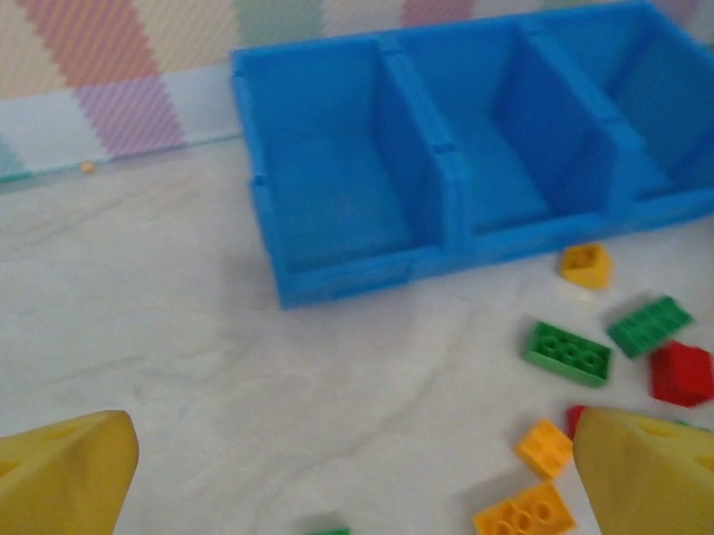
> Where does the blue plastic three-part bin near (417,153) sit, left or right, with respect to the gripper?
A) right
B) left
A) right
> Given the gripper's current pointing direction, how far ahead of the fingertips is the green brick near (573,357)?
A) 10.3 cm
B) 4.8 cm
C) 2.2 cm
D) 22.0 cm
D) 22.0 cm
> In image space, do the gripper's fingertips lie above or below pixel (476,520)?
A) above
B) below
A) above
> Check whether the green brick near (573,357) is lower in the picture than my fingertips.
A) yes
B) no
B) no
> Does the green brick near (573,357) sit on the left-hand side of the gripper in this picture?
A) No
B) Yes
A) No
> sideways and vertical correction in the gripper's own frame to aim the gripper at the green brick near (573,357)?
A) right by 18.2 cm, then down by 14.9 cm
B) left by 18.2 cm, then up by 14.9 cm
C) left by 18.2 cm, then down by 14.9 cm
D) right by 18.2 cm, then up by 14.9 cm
A) right by 18.2 cm, then down by 14.9 cm
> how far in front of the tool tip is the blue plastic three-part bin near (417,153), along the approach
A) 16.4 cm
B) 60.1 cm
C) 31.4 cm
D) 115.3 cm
C) 31.4 cm
